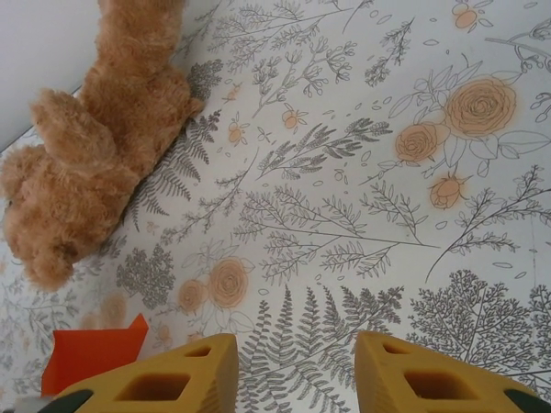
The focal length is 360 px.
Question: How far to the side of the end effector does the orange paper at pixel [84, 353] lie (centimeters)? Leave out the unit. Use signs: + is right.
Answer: -17.0

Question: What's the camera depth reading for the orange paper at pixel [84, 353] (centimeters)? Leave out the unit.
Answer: 28.9

